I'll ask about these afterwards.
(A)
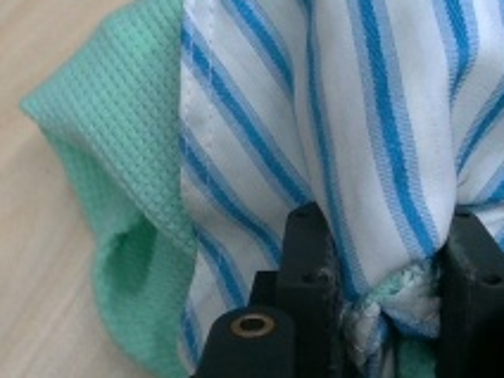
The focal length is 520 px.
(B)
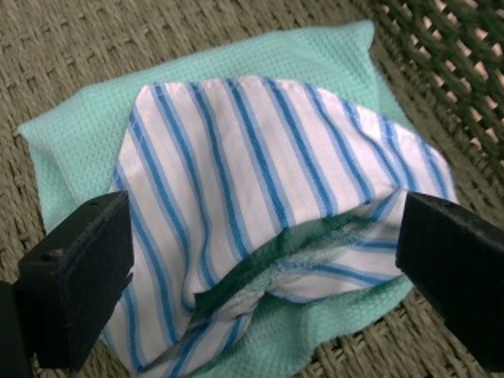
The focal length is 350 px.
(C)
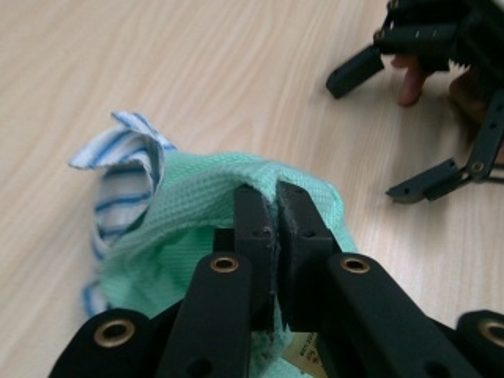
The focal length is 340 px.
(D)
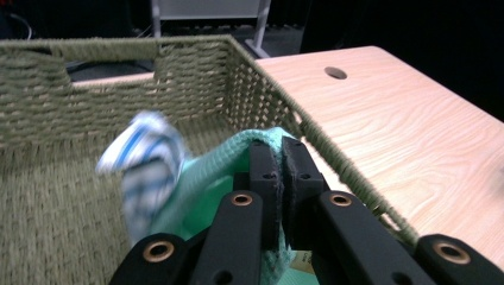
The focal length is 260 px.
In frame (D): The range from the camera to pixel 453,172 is 0.384 metres.
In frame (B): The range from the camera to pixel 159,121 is 0.144 metres.
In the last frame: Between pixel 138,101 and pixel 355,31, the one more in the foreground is pixel 138,101.
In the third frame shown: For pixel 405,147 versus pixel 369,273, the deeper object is pixel 405,147.
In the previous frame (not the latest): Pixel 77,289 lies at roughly 0.169 metres from the camera.
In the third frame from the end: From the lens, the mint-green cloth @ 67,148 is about 0.145 metres away.
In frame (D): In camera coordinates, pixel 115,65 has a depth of 1.525 metres.
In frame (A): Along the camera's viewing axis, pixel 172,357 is 0.129 metres out.
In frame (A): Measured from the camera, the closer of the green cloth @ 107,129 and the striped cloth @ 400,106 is the striped cloth.
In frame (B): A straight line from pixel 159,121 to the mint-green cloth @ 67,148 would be 0.042 metres long.
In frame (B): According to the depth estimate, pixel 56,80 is 0.165 metres from the camera.
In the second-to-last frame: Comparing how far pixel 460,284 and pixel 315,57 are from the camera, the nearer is pixel 460,284.
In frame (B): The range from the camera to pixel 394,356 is 0.147 metres.
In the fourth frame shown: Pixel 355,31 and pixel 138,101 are 1.621 metres apart.
